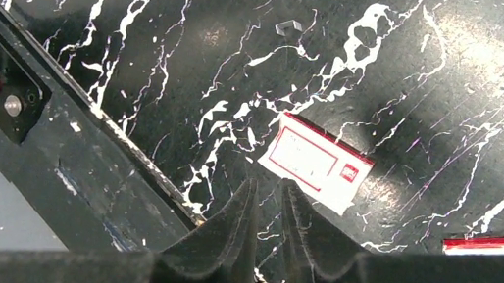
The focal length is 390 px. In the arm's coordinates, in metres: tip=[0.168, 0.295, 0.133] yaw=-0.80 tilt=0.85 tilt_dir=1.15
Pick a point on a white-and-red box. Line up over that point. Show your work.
White-and-red box: at (327, 168)
Spot straight below the gripper: (333, 154)
Gap right in the picture ≈ -0.004 m
Gap up in the picture ≈ -0.010 m
Picture right, in the arm's axes = (cos(yaw), sin(yaw)) = (cos(-0.80), sin(-0.80)) = (0.697, -0.717)
Picture up, in the arm's axes = (-sin(yaw), cos(yaw)) = (0.717, 0.697)
Move = gap right × picture right + gap up × picture up = -0.004 × (0.697, -0.717) + (-0.010) × (0.717, 0.697) = (-0.010, -0.004) m
Goal = tip + move = (0.168, 0.295) + (-0.010, -0.004) = (0.158, 0.291) m
Distance to move = √((-0.010)² + (-0.004)²) = 0.011 m
Already lined up (within 0.02 m)? 0.011 < 0.02, so yes
